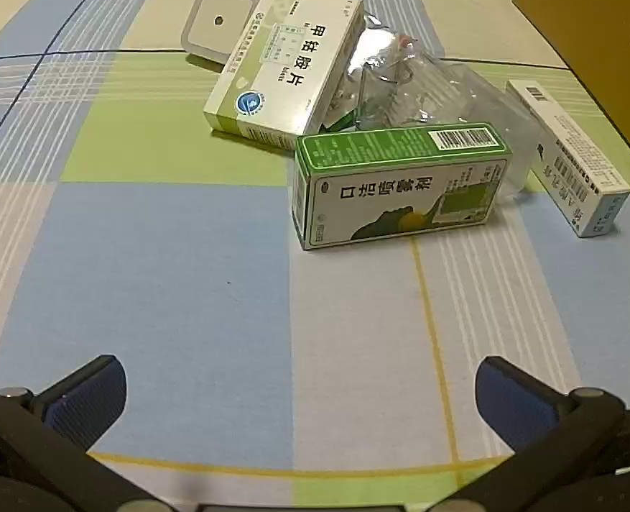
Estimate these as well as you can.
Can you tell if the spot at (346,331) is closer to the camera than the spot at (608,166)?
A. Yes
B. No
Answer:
A
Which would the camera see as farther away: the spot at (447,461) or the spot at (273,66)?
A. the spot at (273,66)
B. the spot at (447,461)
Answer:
A
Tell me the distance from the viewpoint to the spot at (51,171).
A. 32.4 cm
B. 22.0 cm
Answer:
A
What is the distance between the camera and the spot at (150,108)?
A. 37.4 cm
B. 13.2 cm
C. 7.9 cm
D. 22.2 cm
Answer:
A
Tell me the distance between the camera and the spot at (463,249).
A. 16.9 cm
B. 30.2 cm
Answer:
B
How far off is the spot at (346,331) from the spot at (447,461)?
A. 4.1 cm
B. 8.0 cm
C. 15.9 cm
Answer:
B
